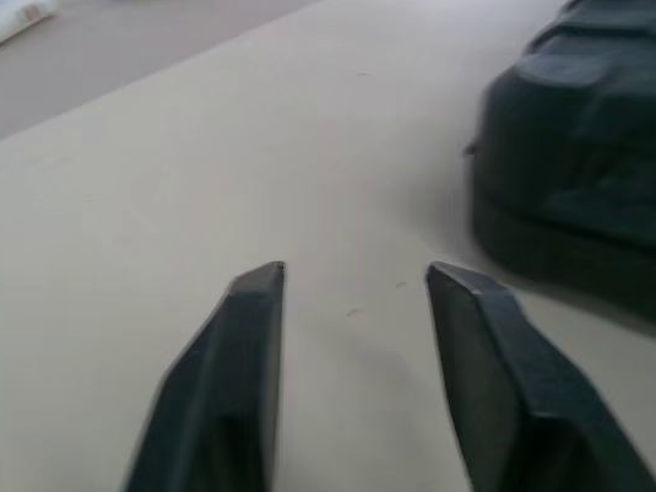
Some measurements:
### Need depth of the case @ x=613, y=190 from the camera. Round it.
approximately 0.13 metres

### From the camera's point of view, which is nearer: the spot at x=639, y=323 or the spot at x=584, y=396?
the spot at x=584, y=396

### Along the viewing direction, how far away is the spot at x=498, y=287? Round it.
approximately 0.08 metres

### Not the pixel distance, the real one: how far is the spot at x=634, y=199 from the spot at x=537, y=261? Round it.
approximately 0.03 metres

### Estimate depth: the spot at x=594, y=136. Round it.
approximately 0.13 metres

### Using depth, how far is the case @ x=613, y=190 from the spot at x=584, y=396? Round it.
approximately 0.09 metres

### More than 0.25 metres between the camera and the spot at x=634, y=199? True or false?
false

